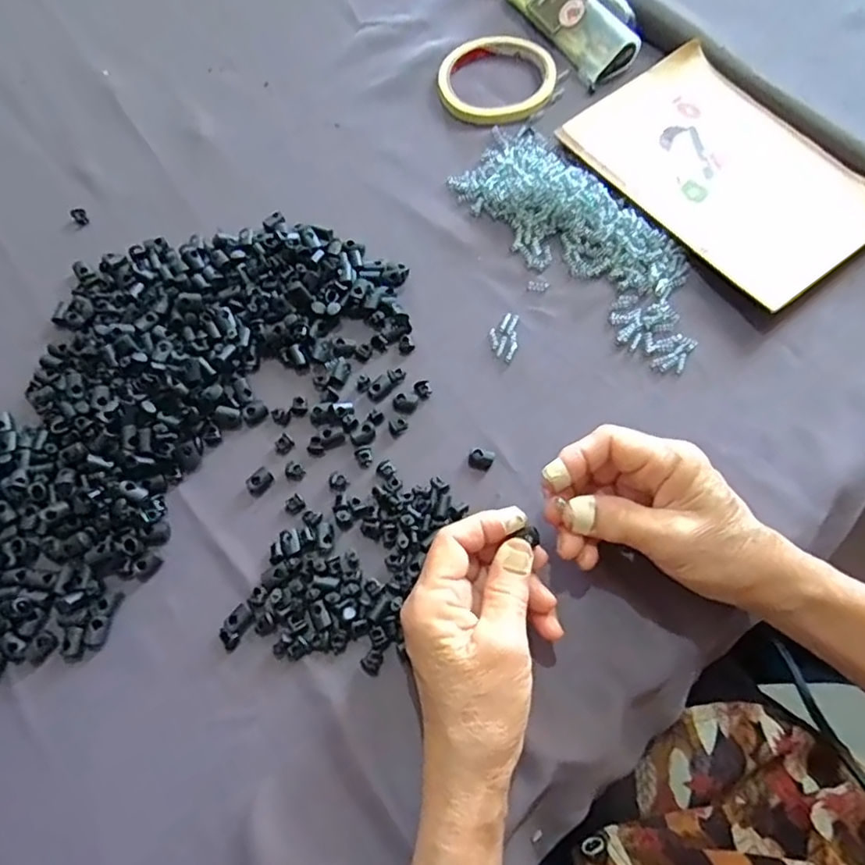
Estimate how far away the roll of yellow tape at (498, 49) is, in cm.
48.9
